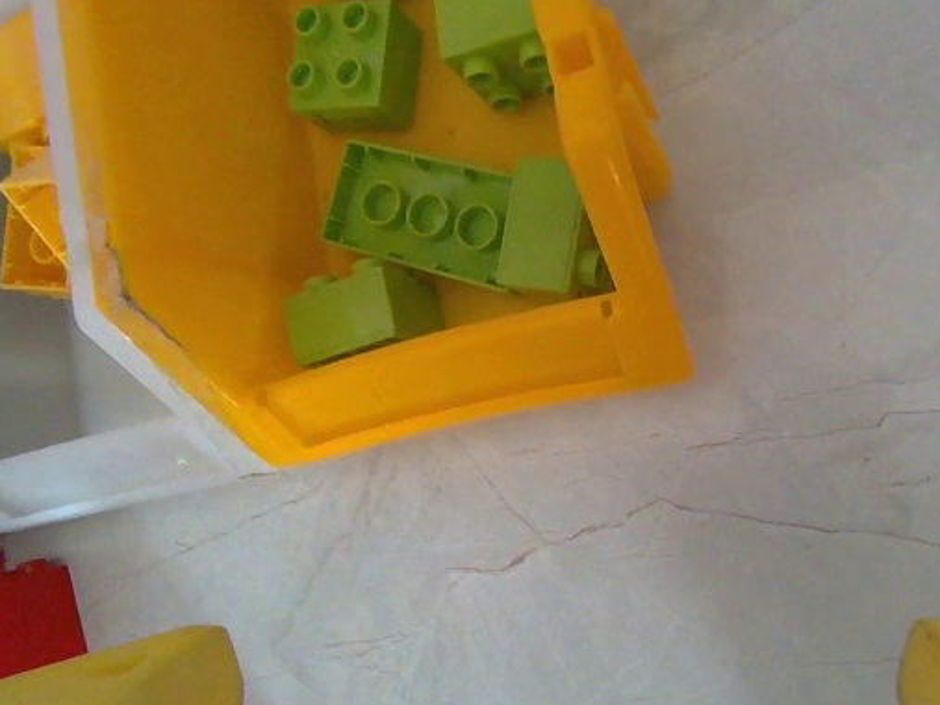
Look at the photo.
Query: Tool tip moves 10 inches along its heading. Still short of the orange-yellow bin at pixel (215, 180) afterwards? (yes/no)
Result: no
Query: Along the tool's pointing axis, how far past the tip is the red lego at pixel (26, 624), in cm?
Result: 12.4
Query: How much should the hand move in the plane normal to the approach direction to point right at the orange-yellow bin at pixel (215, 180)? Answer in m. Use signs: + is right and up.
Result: [-0.091, 0.037]
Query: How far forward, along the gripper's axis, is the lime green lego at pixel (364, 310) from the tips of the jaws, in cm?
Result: 11.0
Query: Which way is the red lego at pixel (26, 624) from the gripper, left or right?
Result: left
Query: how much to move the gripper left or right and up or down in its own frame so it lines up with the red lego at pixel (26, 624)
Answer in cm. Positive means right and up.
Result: [-19.0, -11.7]
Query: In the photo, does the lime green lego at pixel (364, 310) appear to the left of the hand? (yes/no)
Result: yes
